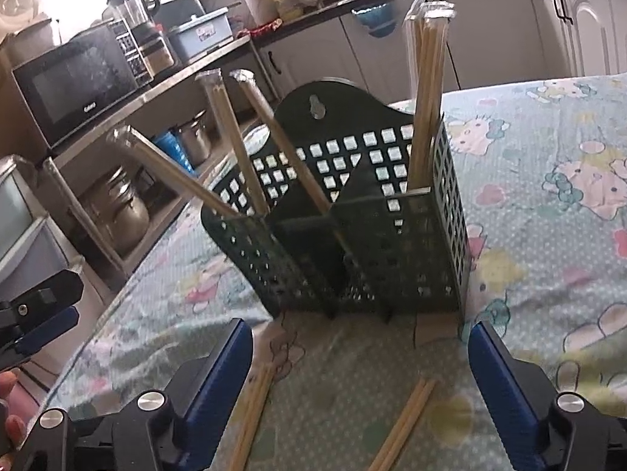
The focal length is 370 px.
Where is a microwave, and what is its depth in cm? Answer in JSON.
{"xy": [61, 106], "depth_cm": 72.7}
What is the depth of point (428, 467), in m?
0.178
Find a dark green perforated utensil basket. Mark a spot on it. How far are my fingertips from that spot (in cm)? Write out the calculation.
Where the fingertips would meet: at (363, 336), depth: about 12.9 cm
Dark green perforated utensil basket: at (389, 251), depth: about 23.3 cm
Ahead = object depth - fingertip depth = 23.3 - 12.9 = 10.4 cm
Right of the fingertips: about 1.7 cm
Down from the fingertips: about -2.5 cm
Straight-line distance = sqrt(ahead^2 + right^2 + down^2) = sqrt(10.4^2 + 1.7^2 + (-2.5)^2) = 10.8 cm
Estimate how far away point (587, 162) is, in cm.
32.9
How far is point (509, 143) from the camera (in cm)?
40.4
